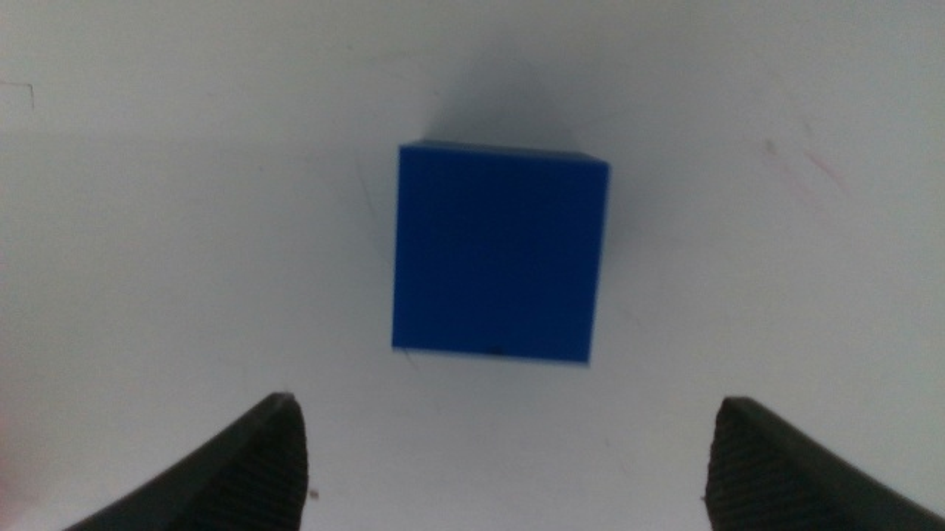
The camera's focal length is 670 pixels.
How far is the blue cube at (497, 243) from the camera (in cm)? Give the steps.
Physical size ≈ 5.0 cm
Opposite edges: (488, 353), (505, 149)
Size in pixels = √((505 - 488)² + (353 - 149)²) = 205 px
Distance from the camera = focal length × physical size / size in pixels = 670 × 5.0 / 205 = 16.3 cm
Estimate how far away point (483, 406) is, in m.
0.219
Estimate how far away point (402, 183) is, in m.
0.157
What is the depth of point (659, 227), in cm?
20.7
